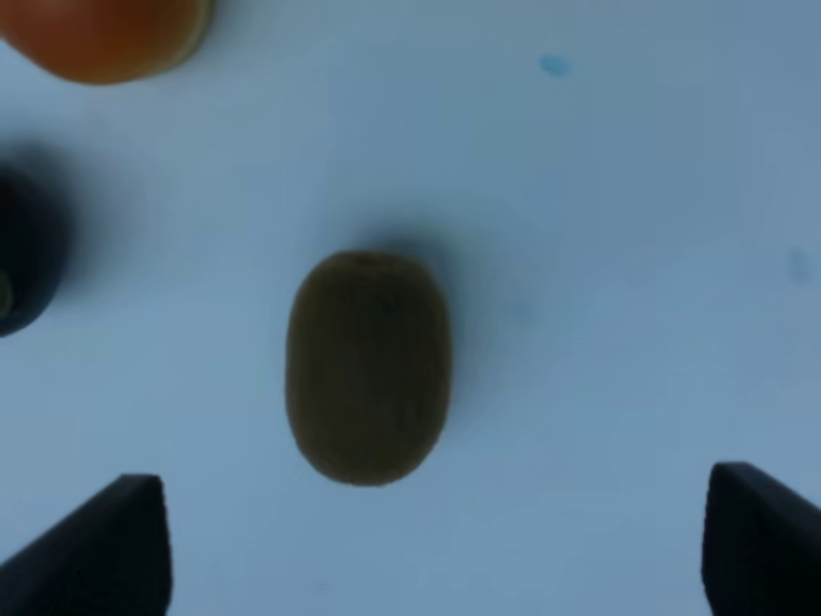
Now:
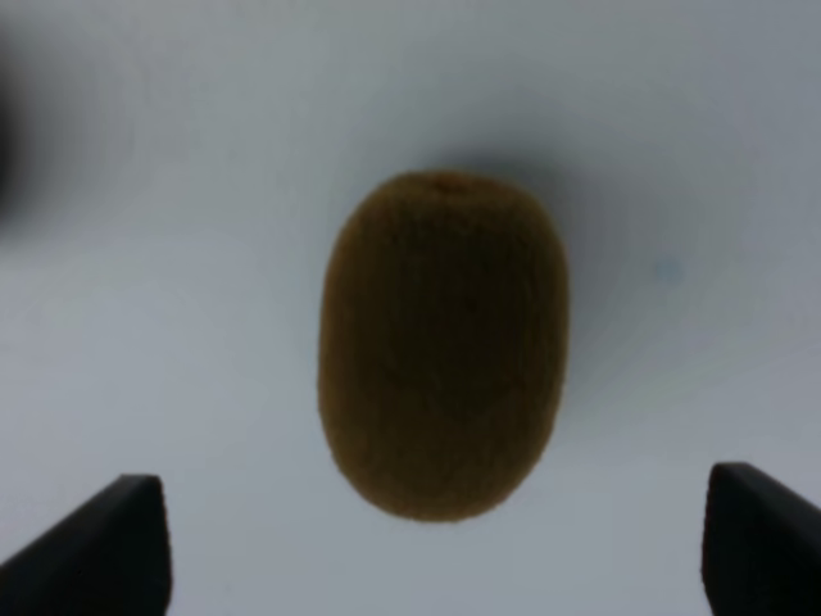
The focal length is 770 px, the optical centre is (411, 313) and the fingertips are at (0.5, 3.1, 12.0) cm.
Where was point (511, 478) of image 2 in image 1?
[417, 453]
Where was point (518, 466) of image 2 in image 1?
[421, 445]
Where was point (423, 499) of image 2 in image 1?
[355, 468]
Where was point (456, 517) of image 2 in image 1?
[379, 481]
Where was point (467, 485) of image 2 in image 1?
[385, 457]
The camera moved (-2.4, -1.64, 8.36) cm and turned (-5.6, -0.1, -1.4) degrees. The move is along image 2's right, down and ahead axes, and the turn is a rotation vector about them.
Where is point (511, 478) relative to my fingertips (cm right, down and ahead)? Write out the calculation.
In image 1: (417, 453)
Lens distortion: small
With the camera's turn undone = (417, 453) rotated by (5.6, 0.1, 1.4) degrees = (416, 376)
Disparity in y = 376 − 478 = -102 px
Pixels from centre = 376 − 313 = 63 px
Depth = (focal length × move down − pixels from centre × move ahead) ÷ disparity = (770 × (-1.64) − 63 × 8.36) ÷ (-102) = (-1262.8 − 526.68) ÷ (-102) = -1789.48 ÷ (-102) = 17.5 cm
Right of the camera = (x − centre x) × depth ÷ focal length = (511 − 411) × 17.5 ÷ 770 = 2.3 cm
Down from the camera = (y − centre y) × depth ÷ focal length = (478 − 313) × 17.5 ÷ 770 = 3.8 cm
Offset = (right, down, depth) − fingertips = (2.3, 3.8, 17.5) − (0.5, 3.1, 12.0) = (1.8, 0.7, 5.5) cm
Would closing now pinch that exact spot? no
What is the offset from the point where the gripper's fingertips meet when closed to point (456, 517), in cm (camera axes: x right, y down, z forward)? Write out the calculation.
In image 1: (379, 481)
Lens distortion: small
With the camera's turn undone = (379, 481) rotated by (5.6, 0.1, 1.4) degrees = (378, 403)
Disparity in y = 403 − 517 = -114 px
Pixels from centre = 403 − 313 = 90 px
Depth = (focal length × move down − pixels from centre × move ahead) ÷ disparity = (770 × (-1.64) − 90 × 8.36) ÷ (-114) = (-1262.8 − 752.4) ÷ (-114) = -2015.2 ÷ (-114) = 17.7 cm
Right of the camera = (x − centre x) × depth ÷ focal length = (456 − 411) × 17.7 ÷ 770 = 1.0 cm
Down from the camera = (y − centre y) × depth ÷ focal length = (517 − 313) × 17.7 ÷ 770 = 4.7 cm
Offset = (right, down, depth) − fingertips = (1.0, 4.7, 17.7) − (0.5, 3.1, 12.0) = (0.5, 1.6, 5.7) cm
Would closing now pinch that exact spot? no
